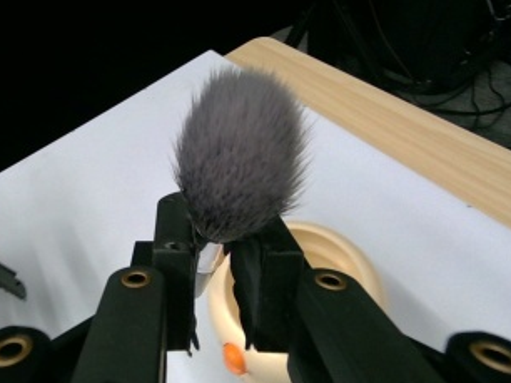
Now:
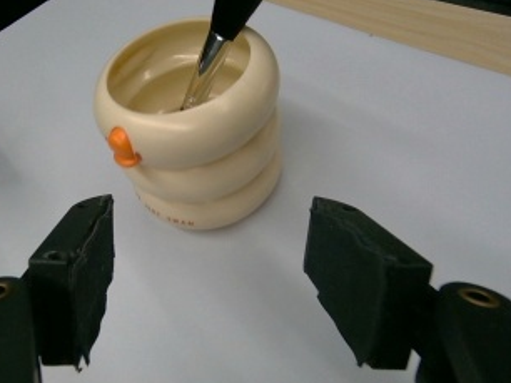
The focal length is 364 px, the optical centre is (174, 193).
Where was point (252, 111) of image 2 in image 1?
hidden
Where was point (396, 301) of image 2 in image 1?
on the gripper
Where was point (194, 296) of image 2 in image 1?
out of view
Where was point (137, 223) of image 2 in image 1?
[221, 373]
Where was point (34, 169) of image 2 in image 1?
hidden
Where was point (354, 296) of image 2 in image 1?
on the gripper
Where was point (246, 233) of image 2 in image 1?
out of view
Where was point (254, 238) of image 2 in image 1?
out of view
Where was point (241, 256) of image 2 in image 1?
out of view
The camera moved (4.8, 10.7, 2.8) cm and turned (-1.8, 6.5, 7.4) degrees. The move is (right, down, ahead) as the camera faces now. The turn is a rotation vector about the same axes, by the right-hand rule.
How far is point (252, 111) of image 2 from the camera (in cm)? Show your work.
Match in image 1: hidden, so can't triangulate
Estimated depth ≈ 17.4 cm
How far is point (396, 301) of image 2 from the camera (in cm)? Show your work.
Match in image 1: it moves with the camera, so can't triangulate
Estimated depth ≈ 6.9 cm
